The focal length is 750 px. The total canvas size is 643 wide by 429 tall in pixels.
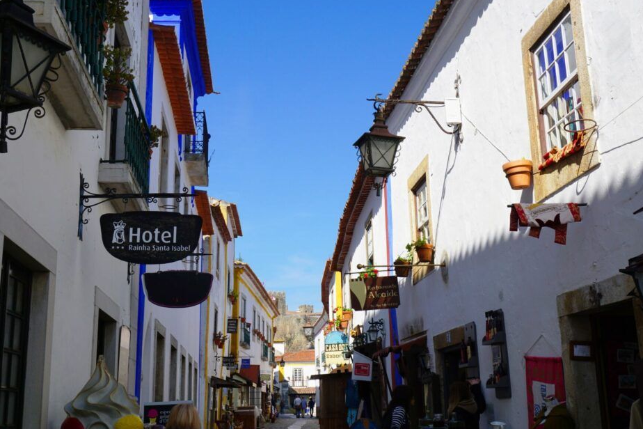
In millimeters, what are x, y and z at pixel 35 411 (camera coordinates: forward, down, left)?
(5259, 1383, 2015)

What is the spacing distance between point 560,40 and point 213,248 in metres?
16.9

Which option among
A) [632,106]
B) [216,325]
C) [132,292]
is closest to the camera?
[632,106]

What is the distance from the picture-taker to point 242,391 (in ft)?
116

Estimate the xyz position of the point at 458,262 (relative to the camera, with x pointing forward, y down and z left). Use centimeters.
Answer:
(929, 60, -169)

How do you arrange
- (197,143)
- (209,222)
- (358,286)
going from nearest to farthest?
1. (358,286)
2. (197,143)
3. (209,222)

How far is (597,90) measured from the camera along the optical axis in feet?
18.7

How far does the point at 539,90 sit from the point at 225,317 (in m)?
21.4

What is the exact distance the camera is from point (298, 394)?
7394 centimetres

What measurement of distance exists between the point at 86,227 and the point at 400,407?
3.63 meters

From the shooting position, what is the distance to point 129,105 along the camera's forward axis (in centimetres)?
788

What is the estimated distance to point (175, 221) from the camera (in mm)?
6019

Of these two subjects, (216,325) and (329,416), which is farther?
(216,325)

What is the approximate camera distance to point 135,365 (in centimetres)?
934

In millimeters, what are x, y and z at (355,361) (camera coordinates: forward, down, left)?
(12287, 2394, -551)

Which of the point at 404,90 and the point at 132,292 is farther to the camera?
the point at 404,90

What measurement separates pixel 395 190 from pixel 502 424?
6.13m

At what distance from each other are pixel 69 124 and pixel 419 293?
22.1 ft

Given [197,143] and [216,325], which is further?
[216,325]

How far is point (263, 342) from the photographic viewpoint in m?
42.6

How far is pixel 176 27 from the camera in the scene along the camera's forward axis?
546 inches

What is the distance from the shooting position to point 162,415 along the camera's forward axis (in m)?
8.73

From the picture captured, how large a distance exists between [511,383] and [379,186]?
110 inches
